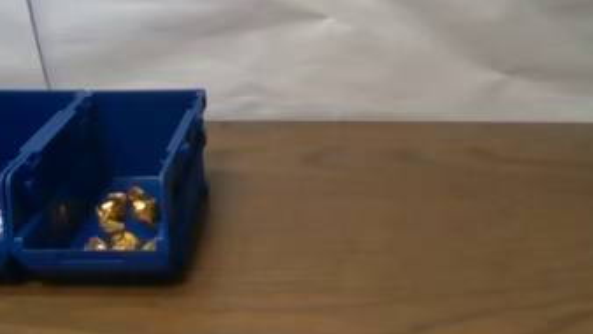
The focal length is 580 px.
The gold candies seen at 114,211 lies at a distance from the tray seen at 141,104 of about 9.1 centimetres.
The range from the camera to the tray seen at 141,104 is 44.6 centimetres.
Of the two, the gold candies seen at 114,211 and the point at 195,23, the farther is the point at 195,23.
